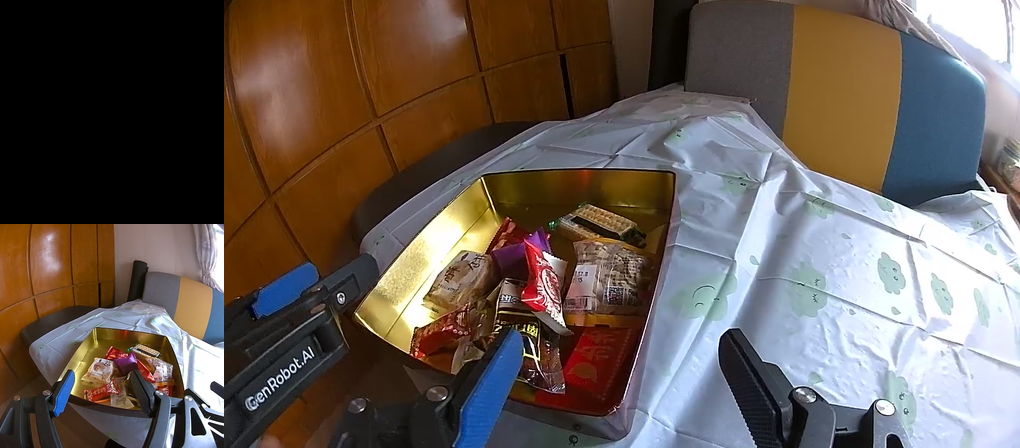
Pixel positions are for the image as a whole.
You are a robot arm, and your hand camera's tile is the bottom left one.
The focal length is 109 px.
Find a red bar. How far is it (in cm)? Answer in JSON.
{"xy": [101, 392], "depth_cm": 21.4}
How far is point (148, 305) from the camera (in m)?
0.861
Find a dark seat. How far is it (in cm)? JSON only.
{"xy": [56, 323], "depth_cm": 58.5}
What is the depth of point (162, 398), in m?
0.063
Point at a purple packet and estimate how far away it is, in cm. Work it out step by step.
Location: (125, 362)
Edge pixels: (117, 368), (136, 361)
Span in the image = sqrt((136 - 117)^2 + (368 - 361)^2) = 20 px
True span ≈ 5.3 cm
Distance = focal length * true span / span in the image = 109 * 5.3 / 20 = 28.9 cm
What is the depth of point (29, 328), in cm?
56.5
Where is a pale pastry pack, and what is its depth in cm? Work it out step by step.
Location: (100, 368)
Edge pixels: (88, 368), (112, 375)
Span in the image = sqrt((112 - 88)^2 + (375 - 368)^2) = 25 px
True span ≈ 6.3 cm
Distance = focal length * true span / span in the image = 109 * 6.3 / 25 = 27.5 cm
